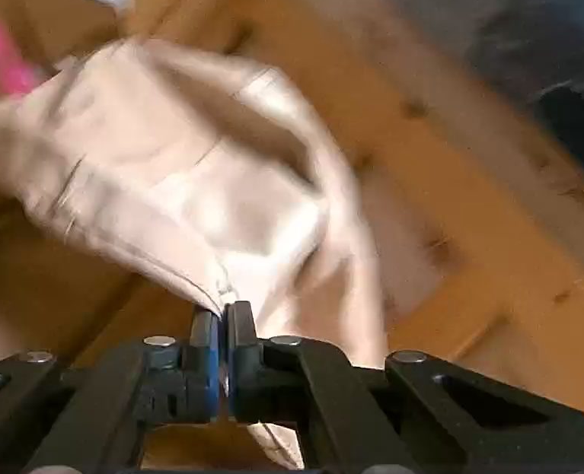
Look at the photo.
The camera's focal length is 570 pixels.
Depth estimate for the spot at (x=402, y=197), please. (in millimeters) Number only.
443

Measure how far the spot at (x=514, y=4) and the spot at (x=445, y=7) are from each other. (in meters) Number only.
0.069

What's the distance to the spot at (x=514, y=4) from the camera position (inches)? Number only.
14.1

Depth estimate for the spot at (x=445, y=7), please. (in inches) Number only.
16.3

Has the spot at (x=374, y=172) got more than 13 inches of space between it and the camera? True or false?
true

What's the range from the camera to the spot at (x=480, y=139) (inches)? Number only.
16.5

